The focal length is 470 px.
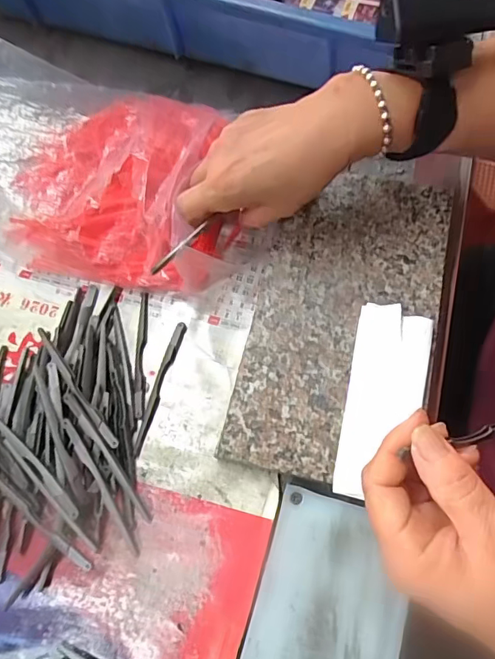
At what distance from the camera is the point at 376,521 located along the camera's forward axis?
0.687 ft

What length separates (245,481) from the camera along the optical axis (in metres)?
0.324

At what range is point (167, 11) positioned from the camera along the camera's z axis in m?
0.422

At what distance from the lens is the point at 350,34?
0.366 metres

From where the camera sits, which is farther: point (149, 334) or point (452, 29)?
point (149, 334)

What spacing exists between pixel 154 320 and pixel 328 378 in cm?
14.7

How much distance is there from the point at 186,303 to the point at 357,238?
5.68 inches

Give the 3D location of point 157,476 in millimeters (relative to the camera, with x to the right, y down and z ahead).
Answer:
(-61, 106, 336)

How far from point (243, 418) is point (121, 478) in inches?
3.69

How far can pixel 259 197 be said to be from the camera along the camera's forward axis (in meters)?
0.322

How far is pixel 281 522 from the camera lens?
30.9 cm

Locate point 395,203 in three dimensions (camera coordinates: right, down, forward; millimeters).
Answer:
(120, -98, 364)

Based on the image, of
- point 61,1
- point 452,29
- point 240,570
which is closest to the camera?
point 452,29

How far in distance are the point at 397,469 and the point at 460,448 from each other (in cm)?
4.2

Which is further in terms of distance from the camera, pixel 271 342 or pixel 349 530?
pixel 271 342

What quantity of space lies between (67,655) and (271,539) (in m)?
0.145

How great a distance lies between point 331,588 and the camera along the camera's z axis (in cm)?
28.7

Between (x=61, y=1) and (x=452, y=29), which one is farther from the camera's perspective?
(x=61, y=1)

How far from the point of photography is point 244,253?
392mm

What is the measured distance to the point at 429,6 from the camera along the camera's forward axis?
0.263 meters

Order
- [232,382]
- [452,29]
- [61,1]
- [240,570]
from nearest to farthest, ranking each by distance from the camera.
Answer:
[452,29] < [240,570] < [232,382] < [61,1]

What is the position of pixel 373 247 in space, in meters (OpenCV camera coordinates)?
(0.099, -0.061, 0.352)

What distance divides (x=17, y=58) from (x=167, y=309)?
0.799 feet
